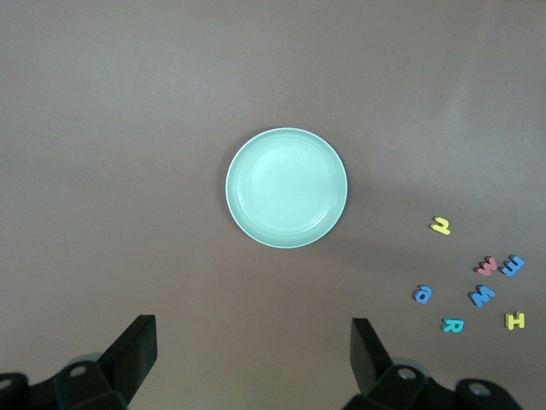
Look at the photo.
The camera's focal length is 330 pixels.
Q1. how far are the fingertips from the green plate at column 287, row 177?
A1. 41.0 cm

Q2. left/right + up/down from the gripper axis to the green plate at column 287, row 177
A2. 2.9 cm to the right and 8.0 cm up

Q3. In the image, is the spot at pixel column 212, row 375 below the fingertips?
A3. yes

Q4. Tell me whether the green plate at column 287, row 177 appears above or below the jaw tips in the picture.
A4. above

